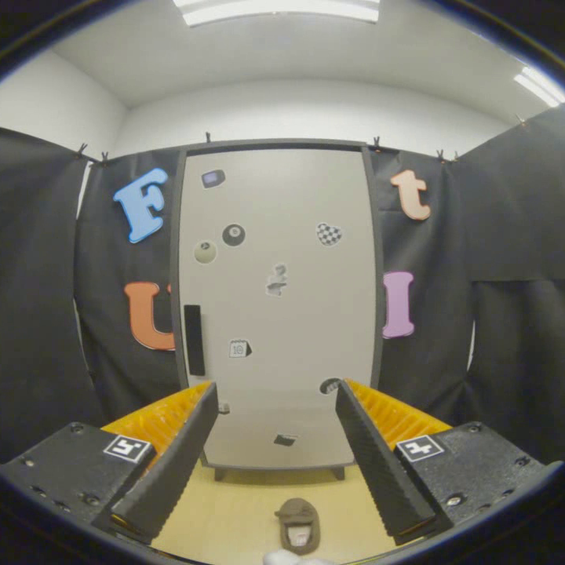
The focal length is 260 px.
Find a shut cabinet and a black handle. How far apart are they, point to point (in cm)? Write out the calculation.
Shut cabinet: pixel (277, 314), depth ≈ 45.1 cm
Black handle: pixel (193, 340), depth ≈ 44.2 cm
Gap in the image plane ≈ 16.1 cm
Depth gap = 45.1 − 44.2 = 0.9 cm
Straight-line distance = √(gap in the image plane² + depth gap²) = √(16.1² + 0.9²) = 16.1 cm
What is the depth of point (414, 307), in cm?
97.7
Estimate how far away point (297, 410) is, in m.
0.463
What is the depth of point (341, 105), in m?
1.068
